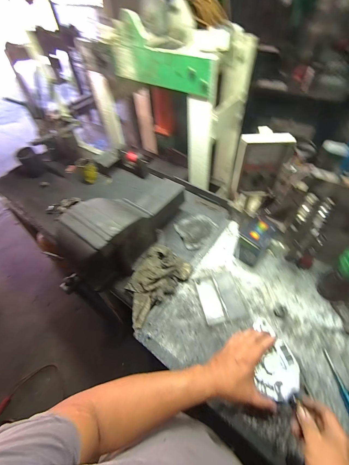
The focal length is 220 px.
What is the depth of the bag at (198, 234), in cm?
94.2
